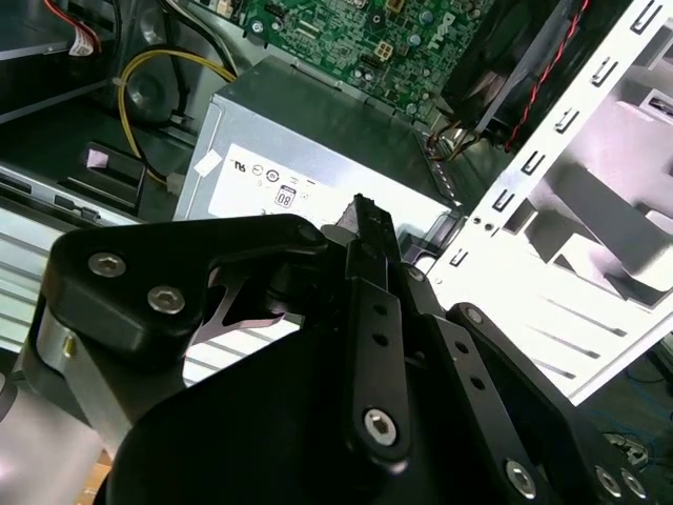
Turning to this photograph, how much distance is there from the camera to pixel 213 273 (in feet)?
0.291

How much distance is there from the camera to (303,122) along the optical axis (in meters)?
0.220

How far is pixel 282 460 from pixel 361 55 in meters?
0.301

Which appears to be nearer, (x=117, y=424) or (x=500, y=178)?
(x=117, y=424)

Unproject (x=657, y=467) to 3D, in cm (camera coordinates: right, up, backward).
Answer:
(153.1, -103.4, -195.9)

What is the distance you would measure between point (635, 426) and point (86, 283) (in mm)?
2330

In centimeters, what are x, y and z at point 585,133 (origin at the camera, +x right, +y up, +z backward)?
(20.9, 9.8, -34.5)

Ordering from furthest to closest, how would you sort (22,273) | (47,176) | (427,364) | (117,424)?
(22,273)
(47,176)
(427,364)
(117,424)

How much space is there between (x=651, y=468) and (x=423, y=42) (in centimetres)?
249.9

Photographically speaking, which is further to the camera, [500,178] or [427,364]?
[500,178]

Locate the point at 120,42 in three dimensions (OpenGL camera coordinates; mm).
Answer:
(-165, 159, -316)

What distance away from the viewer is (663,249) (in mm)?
243

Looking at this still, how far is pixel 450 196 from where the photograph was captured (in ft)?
0.775

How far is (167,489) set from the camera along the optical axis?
5.0 cm

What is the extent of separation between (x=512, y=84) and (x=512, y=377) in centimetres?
14.0

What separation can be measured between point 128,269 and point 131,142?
0.248 m

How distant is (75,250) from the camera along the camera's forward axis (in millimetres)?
74

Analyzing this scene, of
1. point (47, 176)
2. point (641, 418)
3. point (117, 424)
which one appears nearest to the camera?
point (117, 424)

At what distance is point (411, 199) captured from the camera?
0.717 feet

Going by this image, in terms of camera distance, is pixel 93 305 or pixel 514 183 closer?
pixel 93 305

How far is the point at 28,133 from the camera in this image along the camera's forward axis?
251mm

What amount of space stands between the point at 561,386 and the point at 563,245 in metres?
0.251

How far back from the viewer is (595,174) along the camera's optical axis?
0.363 m
